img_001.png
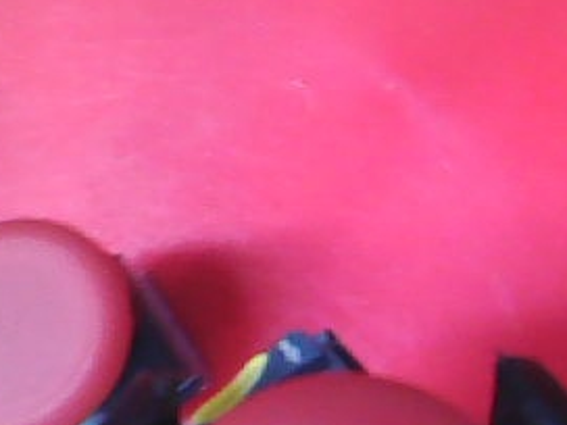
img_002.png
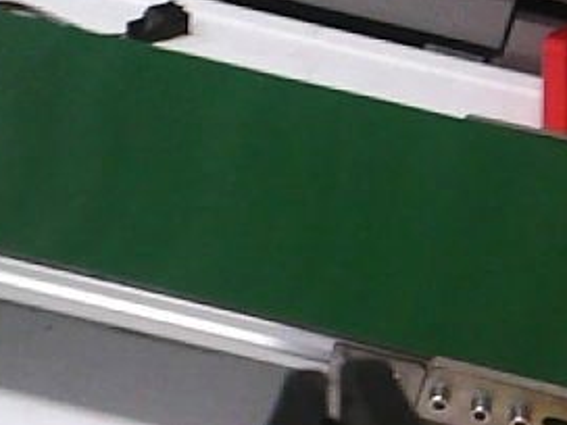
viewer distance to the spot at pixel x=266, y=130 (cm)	44.4
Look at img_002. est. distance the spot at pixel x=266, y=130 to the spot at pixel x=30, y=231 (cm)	11.5
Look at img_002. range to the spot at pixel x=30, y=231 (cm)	37.9
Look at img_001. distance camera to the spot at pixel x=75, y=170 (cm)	26.0
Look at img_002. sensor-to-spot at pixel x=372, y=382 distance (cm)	10.8
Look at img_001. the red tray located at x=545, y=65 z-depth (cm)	25.5
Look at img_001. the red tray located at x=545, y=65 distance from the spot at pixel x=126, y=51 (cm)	10.7
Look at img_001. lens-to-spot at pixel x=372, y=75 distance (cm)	25.9
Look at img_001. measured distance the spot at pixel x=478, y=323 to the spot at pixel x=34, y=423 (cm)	11.4
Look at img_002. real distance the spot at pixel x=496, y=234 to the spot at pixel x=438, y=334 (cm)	6.5
